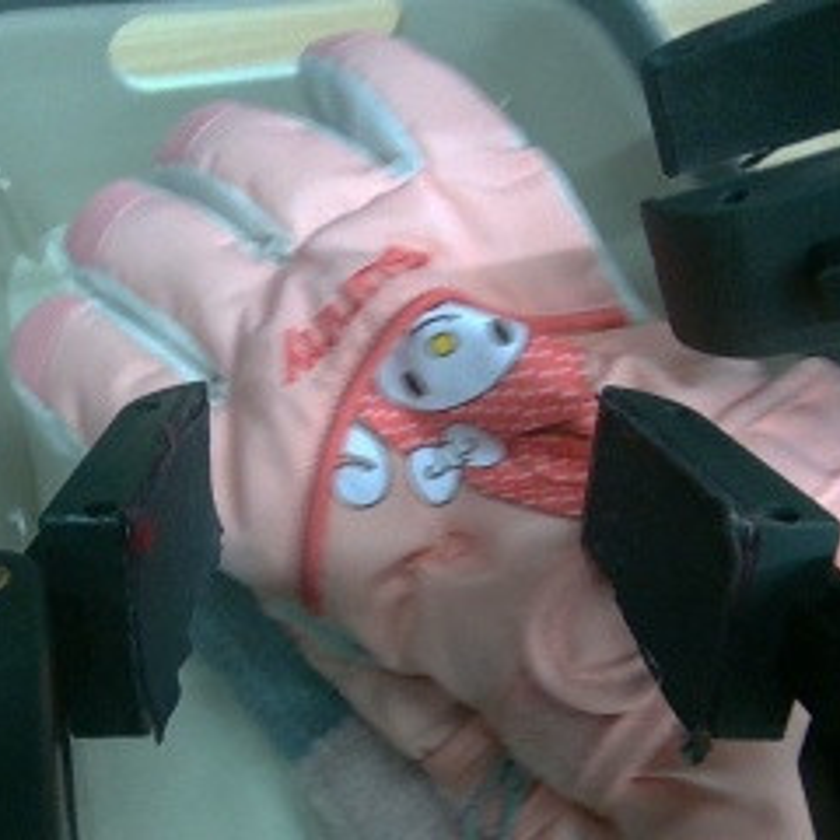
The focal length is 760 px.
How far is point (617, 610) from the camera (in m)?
0.097
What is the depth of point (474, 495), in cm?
10.9
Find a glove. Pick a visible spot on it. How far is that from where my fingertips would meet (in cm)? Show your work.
Where the fingertips would meet: pixel (397, 471), depth ≈ 11.4 cm
Glove: pixel (344, 264), depth ≈ 12.9 cm
Forward = object depth - fingertip depth = 12.9 - 11.4 = 1.5 cm
Right of the fingertips ≈ -0.8 cm
Down from the fingertips ≈ -3.4 cm
Straight-line distance = sqrt(forward^2 + right^2 + down^2) = sqrt(1.5^2 + (-0.8)^2 + (-3.4)^2) = 3.8 cm
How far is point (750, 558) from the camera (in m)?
0.069
